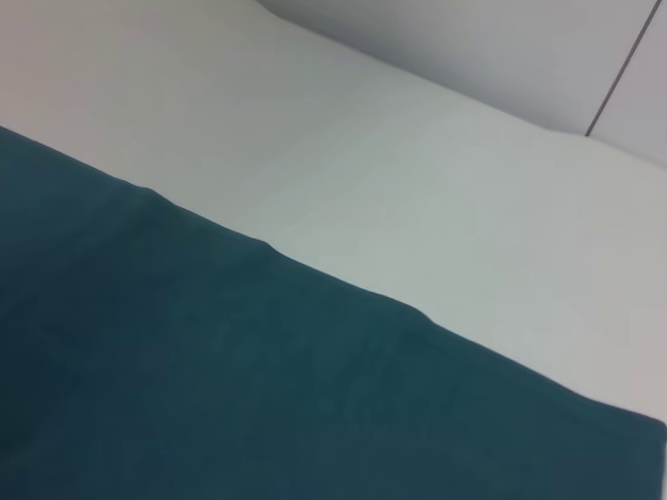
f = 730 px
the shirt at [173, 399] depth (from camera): 35.8 cm
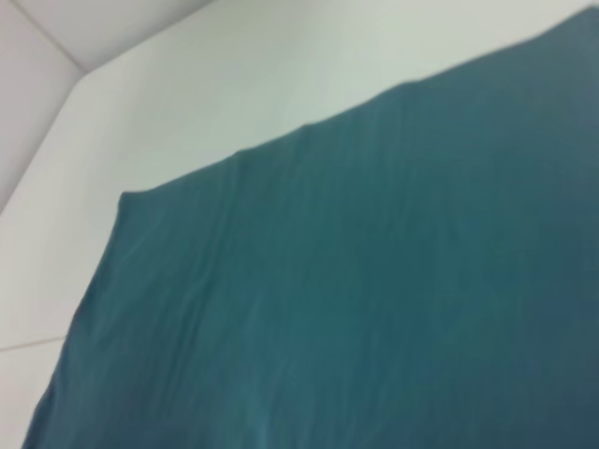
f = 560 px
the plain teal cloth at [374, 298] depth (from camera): 39.2 cm
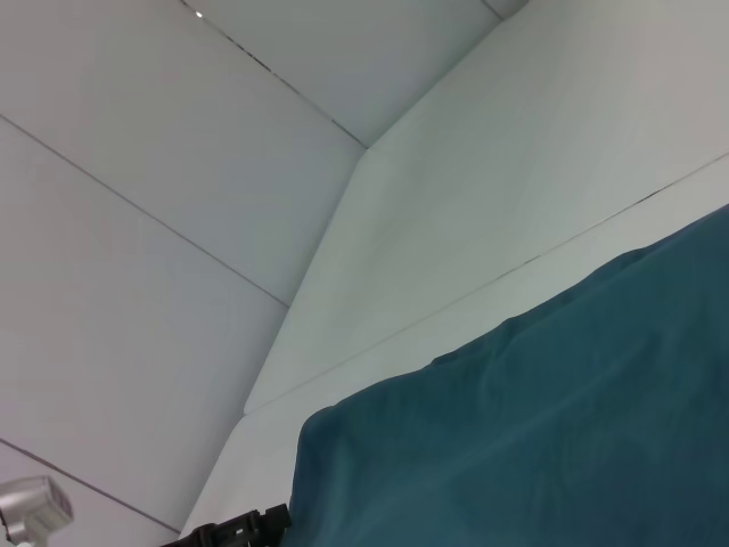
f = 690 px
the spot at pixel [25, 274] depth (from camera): 95.1 cm
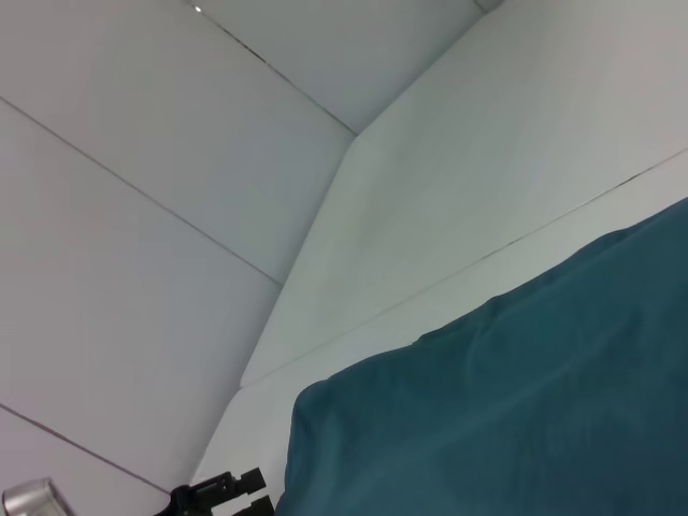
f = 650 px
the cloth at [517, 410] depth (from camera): 41.3 cm
